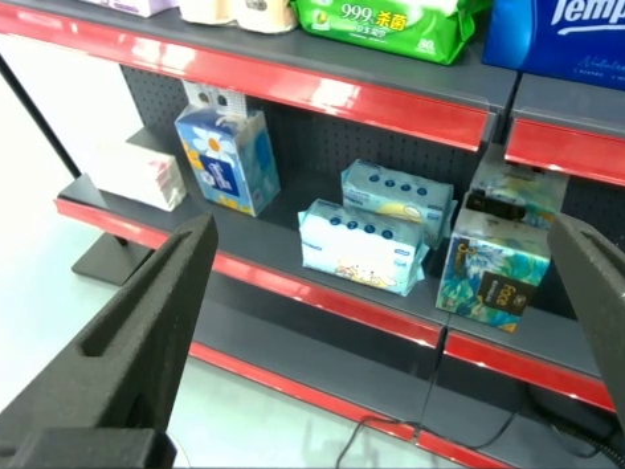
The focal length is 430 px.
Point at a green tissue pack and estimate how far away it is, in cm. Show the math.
Pixel: (380, 20)
Edge pixels: (307, 32), (472, 32)
Size in pixels = 472 - 307 = 165 px
True size: about 18.3 cm
Depth = focal length * true size / size in pixels = 430 * 18.3 / 165 = 47.7 cm
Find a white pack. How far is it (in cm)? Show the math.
Pixel: (135, 175)
Edge pixels: (85, 157), (186, 188)
Size in pixels = sqrt((186 - 85)^2 + (188 - 157)^2) = 106 px
True size: about 20.5 cm
Depth = focal length * true size / size in pixels = 430 * 20.5 / 106 = 83.2 cm
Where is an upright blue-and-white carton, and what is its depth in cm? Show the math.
Pixel: (228, 162)
Edge pixels: (217, 112), (242, 212)
Size in pixels = sqrt((242 - 217)^2 + (212 - 112)^2) = 103 px
True size: about 19.3 cm
Depth = focal length * true size / size in pixels = 430 * 19.3 / 103 = 80.6 cm
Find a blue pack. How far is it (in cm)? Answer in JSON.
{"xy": [587, 32], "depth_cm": 40.3}
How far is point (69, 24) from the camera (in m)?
0.543
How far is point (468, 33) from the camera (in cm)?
44.7
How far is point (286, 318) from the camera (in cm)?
111.3
